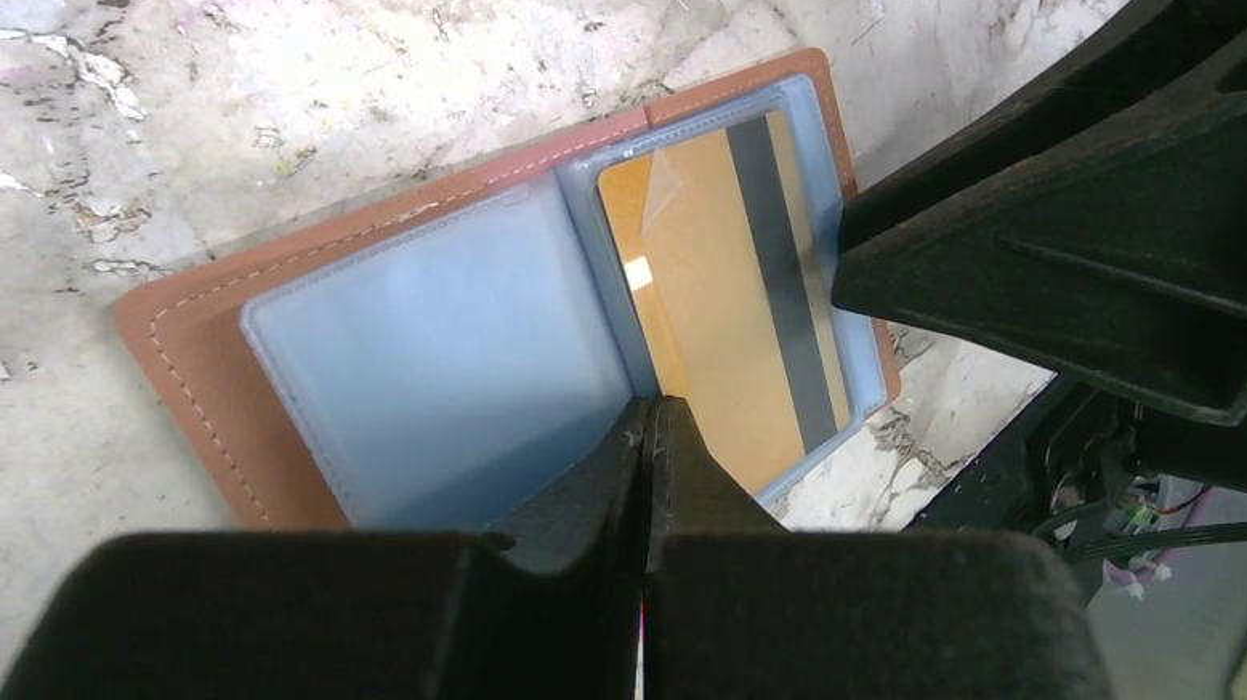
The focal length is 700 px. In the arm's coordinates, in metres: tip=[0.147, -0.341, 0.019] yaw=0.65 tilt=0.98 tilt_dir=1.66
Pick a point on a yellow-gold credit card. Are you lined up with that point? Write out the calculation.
Yellow-gold credit card: pixel (706, 199)
Where the gripper would land if lowered vertically: (624, 402)
Gap right in the image ≈ 0.016 m
Gap up in the image ≈ 0.046 m
Image right, in the arm's axes = (cos(yaw), sin(yaw)) = (cos(0.65), sin(0.65)) = (0.796, 0.605)
Image up, in the arm's axes = (-sin(yaw), cos(yaw)) = (-0.605, 0.796)
Move = gap right * image right + gap up * image up = 0.016 * (0.796, 0.605) + 0.046 * (-0.605, 0.796) = (-0.015, 0.046) m
New position = tip + move = (0.147, -0.341) + (-0.015, 0.046) = (0.132, -0.295) m
Distance to move = sqrt((-0.015)^2 + 0.046^2) = 0.048 m
Lined up (within 0.02 m)? 0.048 >= 0.02, so no
